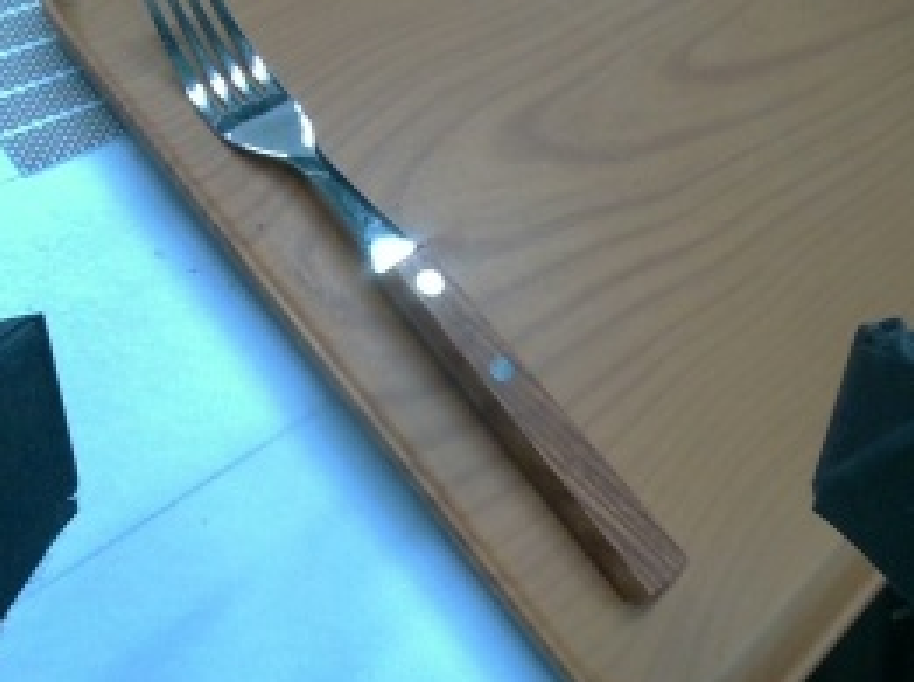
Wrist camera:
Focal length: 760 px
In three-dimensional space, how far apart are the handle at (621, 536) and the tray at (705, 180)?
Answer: approx. 12.2 cm
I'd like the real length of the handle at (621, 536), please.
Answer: approx. 10.0 cm
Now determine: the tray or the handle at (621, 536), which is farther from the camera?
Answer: the tray
